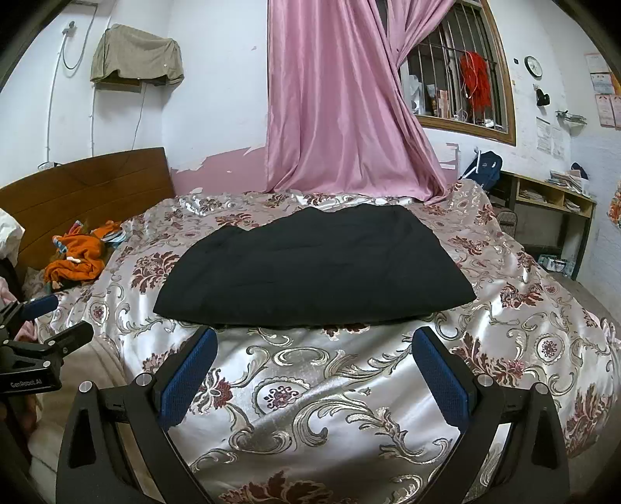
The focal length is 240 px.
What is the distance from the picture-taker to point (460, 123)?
116.3 centimetres

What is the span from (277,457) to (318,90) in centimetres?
152.8

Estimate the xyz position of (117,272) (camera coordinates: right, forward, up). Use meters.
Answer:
(-0.503, 0.465, -0.027)

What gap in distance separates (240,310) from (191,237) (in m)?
0.428

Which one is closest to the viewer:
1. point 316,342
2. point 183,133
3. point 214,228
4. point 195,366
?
point 195,366

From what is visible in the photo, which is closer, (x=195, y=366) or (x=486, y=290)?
(x=195, y=366)

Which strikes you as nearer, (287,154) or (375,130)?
(375,130)

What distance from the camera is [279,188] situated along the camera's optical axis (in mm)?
1468

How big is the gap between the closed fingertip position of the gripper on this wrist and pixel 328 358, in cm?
19.1

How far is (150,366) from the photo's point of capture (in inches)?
12.10

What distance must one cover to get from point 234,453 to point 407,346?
0.251 meters

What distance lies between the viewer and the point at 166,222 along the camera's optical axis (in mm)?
1186

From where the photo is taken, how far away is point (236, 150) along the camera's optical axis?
1.463 meters

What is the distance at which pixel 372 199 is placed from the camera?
3.800 feet

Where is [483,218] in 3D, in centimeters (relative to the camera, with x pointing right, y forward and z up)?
(78.3, 87.8, 20.2)

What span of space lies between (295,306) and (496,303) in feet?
1.353

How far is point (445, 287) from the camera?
0.285 m

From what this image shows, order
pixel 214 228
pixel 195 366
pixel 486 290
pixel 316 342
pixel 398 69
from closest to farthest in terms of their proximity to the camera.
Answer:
pixel 195 366 < pixel 316 342 < pixel 486 290 < pixel 214 228 < pixel 398 69

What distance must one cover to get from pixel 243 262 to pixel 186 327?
166 millimetres

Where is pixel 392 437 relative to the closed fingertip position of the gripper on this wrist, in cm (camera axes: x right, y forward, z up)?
(7.8, 4.8, -13.6)

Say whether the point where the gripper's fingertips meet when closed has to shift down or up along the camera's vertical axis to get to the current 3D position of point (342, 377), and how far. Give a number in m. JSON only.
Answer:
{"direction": "down", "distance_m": 0.091}

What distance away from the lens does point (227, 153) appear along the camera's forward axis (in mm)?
1482

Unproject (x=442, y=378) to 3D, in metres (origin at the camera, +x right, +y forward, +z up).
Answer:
(0.050, 0.074, -0.045)

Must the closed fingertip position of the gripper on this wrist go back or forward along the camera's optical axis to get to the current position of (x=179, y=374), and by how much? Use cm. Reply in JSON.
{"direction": "back", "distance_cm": 5.9}

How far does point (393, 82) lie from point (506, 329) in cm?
131.5

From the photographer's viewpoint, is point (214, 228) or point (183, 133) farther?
point (183, 133)

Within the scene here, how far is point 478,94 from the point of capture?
1037mm
